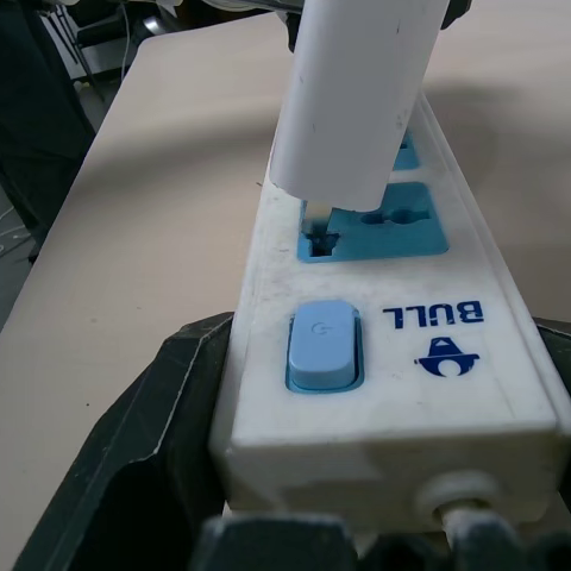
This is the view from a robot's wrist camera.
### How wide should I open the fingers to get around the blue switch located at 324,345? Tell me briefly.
1.0 cm wide.

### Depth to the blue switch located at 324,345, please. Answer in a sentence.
It's roughly 7.1 cm from the lens.

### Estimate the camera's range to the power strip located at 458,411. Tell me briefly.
Somewhere near 6.5 cm.

